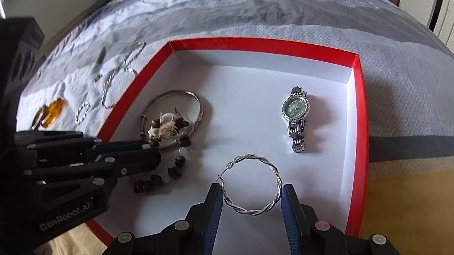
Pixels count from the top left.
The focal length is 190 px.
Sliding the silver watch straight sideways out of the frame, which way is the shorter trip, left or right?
right
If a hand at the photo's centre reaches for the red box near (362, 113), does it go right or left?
right
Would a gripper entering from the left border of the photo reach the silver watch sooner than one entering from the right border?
no
